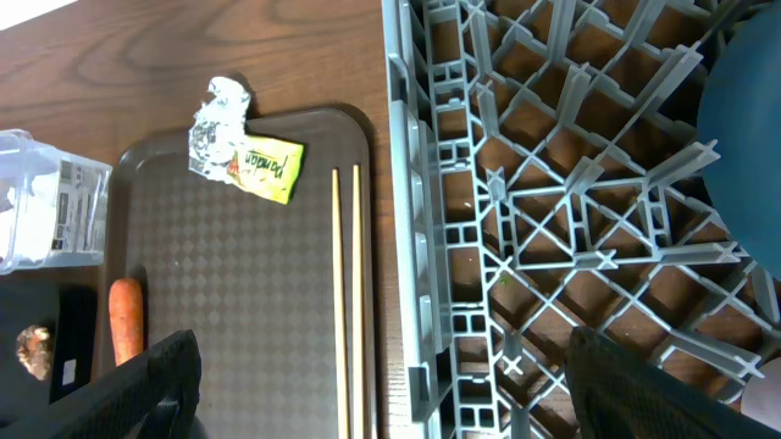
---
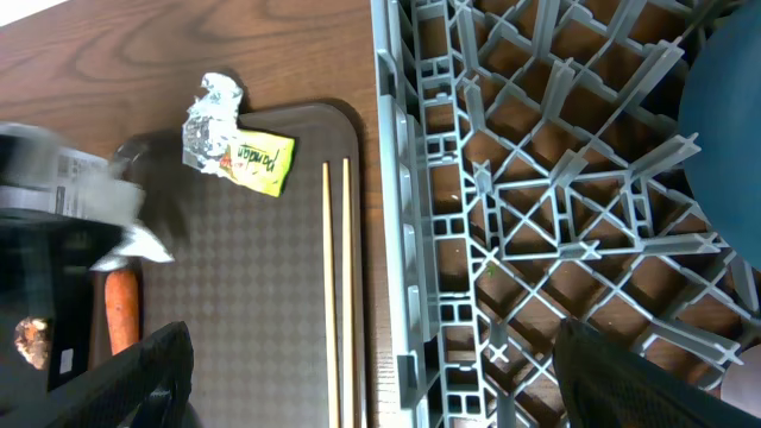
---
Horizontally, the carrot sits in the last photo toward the left.
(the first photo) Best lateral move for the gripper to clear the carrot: right.
